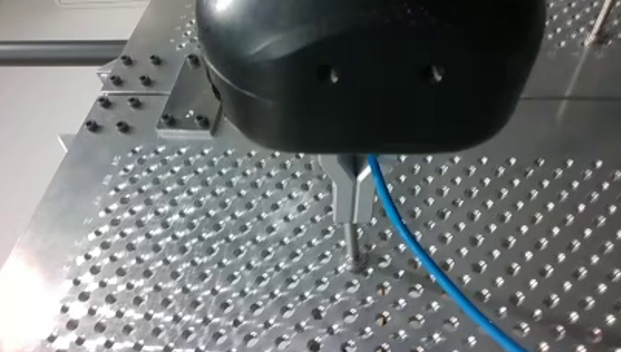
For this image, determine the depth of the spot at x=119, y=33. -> The camera is 169.6 cm from the spot at x=119, y=33.
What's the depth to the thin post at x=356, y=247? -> Estimated at 29.6 cm.
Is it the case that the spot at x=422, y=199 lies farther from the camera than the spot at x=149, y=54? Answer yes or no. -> No
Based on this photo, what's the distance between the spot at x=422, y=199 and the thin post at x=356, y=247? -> roughly 7.2 cm
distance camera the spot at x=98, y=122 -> Roughly 42.7 cm.
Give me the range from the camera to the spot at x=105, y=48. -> 54.3 cm.
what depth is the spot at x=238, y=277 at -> 31.6 cm.
